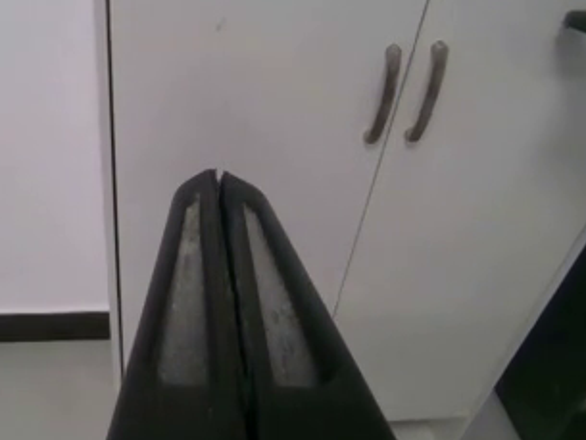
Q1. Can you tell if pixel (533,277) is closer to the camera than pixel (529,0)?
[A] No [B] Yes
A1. A

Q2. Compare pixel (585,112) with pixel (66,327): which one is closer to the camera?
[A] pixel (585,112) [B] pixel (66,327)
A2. A

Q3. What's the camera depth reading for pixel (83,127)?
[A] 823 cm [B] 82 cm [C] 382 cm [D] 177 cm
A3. B

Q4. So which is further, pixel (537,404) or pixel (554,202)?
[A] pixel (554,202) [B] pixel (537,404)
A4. B

